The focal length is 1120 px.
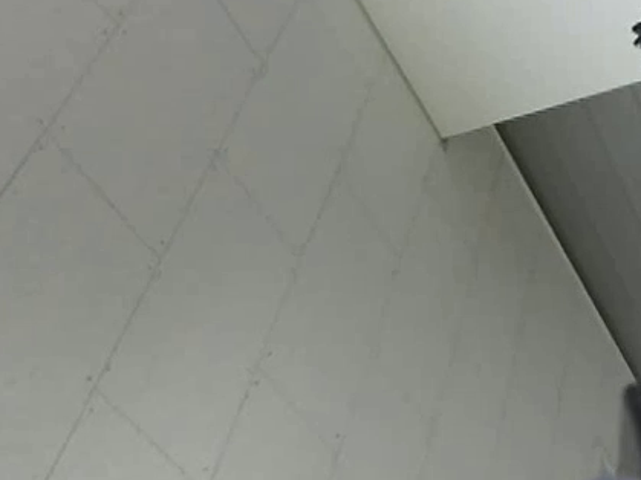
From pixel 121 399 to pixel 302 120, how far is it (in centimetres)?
91.2

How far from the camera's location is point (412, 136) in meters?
3.041

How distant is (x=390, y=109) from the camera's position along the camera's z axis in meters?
2.974

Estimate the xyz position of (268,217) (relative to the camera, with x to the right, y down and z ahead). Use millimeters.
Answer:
(-102, -43, 2404)

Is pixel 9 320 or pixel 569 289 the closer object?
pixel 9 320

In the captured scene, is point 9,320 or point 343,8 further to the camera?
point 343,8

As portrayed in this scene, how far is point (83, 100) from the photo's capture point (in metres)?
2.035

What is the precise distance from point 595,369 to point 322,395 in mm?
1668

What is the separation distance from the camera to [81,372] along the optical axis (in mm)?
1876

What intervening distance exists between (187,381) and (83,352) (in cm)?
24.6

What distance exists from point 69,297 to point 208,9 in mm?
781

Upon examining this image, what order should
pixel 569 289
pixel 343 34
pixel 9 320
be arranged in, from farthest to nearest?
pixel 569 289 → pixel 343 34 → pixel 9 320

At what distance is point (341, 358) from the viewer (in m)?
2.504

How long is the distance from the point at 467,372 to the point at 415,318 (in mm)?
278

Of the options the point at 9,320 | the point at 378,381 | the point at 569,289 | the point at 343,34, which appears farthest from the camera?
the point at 569,289

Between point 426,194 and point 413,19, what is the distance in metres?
0.455

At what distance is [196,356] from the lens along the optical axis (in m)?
2.115

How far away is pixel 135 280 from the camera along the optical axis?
6.660 ft

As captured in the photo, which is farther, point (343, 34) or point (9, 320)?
point (343, 34)

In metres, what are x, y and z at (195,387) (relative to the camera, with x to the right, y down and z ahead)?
(-0.223, 0.271, 2.086)

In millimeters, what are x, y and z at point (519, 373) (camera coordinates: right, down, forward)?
(585, 394, 3249)

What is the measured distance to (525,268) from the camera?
347.1 centimetres

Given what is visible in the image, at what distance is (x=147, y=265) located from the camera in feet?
6.788
